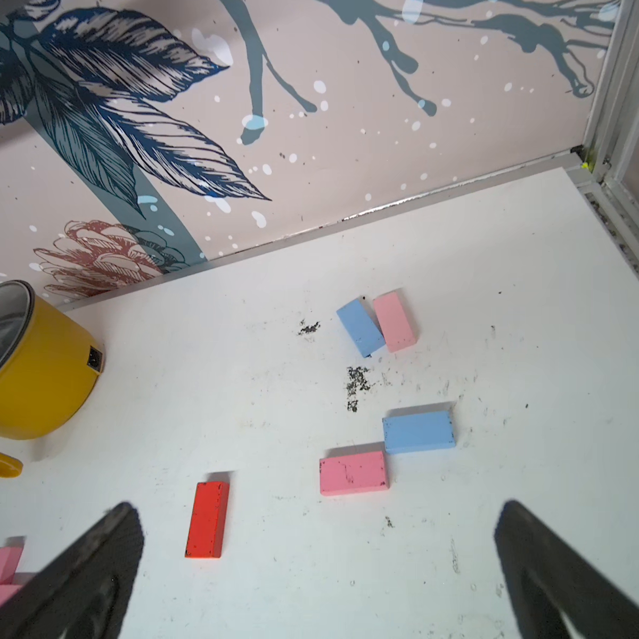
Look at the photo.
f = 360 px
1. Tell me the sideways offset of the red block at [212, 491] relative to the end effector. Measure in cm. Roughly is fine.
11 cm to the left
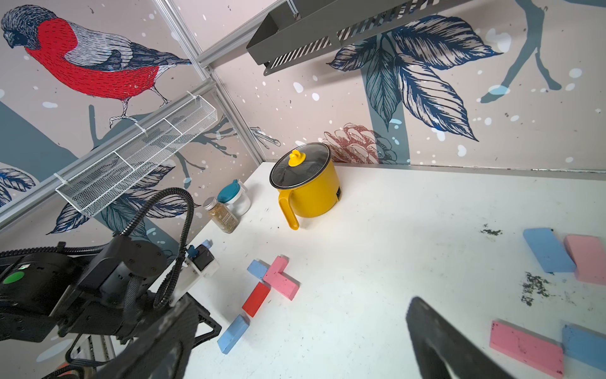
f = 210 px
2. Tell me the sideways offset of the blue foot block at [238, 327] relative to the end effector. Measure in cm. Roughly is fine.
13 cm to the left
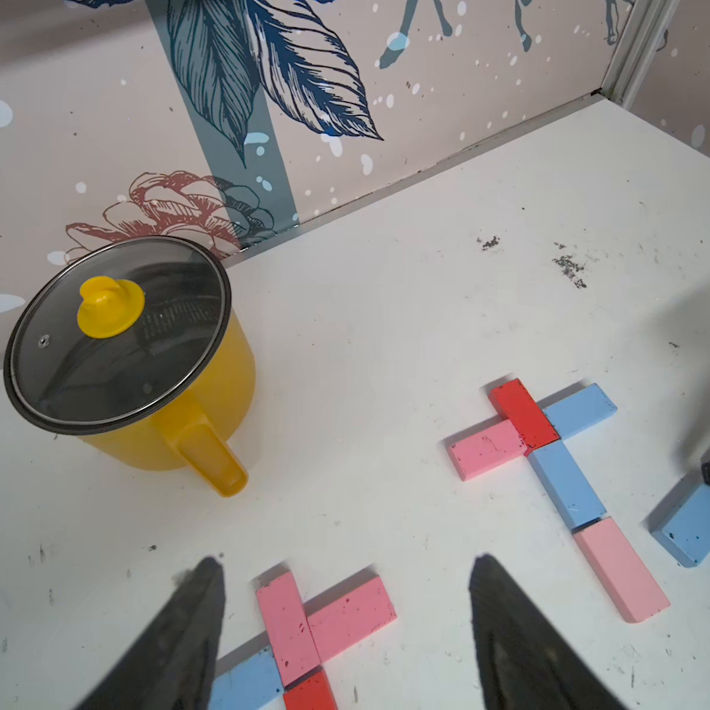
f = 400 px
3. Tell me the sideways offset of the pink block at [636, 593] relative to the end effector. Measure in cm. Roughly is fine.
21 cm to the right
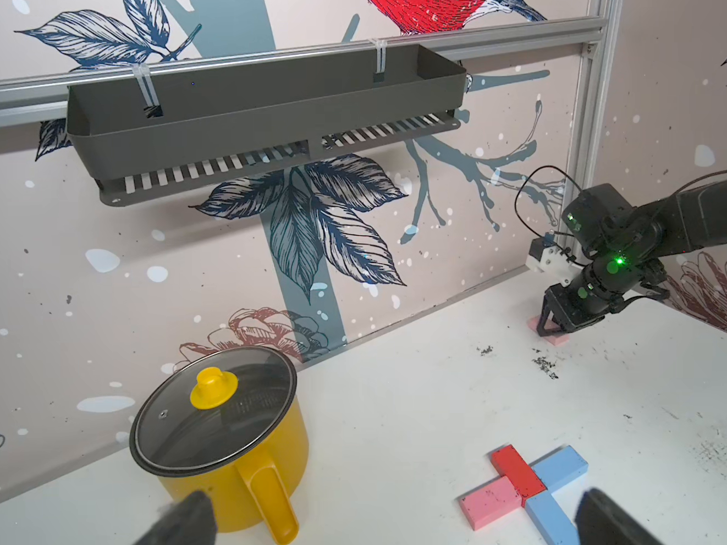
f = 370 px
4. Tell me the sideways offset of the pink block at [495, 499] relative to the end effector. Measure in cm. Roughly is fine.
11 cm to the right
